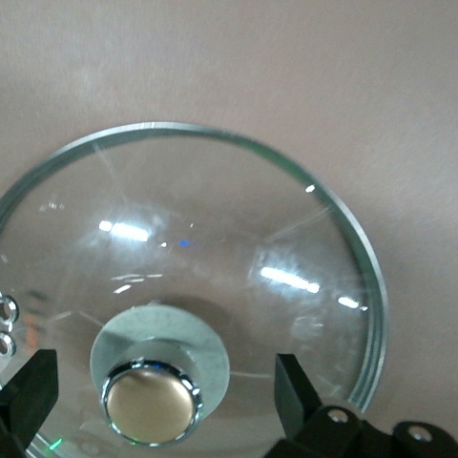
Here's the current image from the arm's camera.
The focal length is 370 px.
Measured at the fingertips, my distance to the lid is three inches.
Seen from the hand camera, aiming at the copper knob calls for a shift down.
From where the picture was taken, the copper knob is about six inches away.
